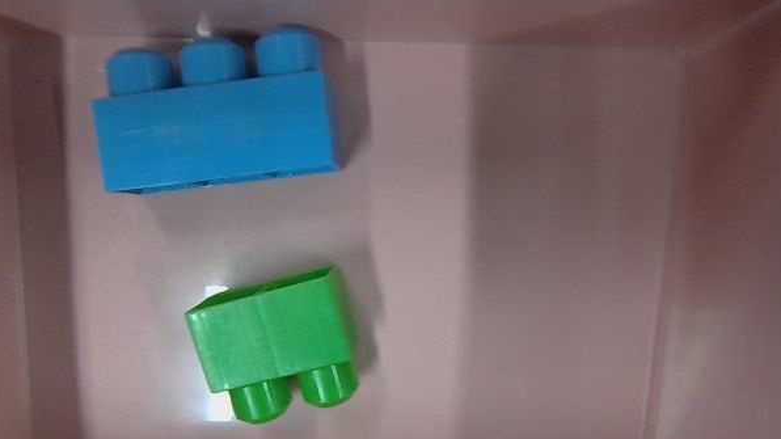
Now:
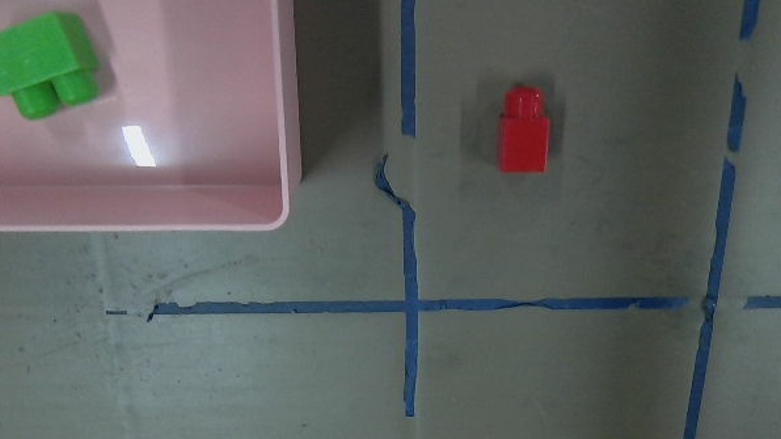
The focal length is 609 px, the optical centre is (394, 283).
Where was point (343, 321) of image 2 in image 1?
out of view
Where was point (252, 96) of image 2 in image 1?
[584, 393]
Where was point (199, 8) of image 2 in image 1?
[525, 265]
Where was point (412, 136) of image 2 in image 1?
out of view
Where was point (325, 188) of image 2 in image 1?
out of view
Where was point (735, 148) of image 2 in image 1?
out of view
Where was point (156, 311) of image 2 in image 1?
out of view
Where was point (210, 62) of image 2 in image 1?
[528, 341]
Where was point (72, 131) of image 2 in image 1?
[295, 424]
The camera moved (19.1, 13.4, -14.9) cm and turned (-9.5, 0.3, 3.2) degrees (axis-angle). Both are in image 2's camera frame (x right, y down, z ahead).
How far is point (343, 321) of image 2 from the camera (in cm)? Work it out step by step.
In image 1: out of view, so can't triangulate
Estimated depth ≈ 49.6 cm
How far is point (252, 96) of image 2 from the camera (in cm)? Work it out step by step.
In image 1: (584, 393)
Lens distortion: small
With the camera's turn undone = (584, 393) rotated by (9.5, -0.3, -3.2) degrees = (581, 280)
Parallax in x = 581 - 252 = 329 px
Pixels from centre = 581 - 394 = 187 px
Depth = (focal length * move right - pixels from centre * move ahead) / parallax = (609 * 19.1 - 187 * (-14.9)) / 329 = (11631.9 - (-2786.3)) / 329 = 14418.2 / 329 = 43.8 cm
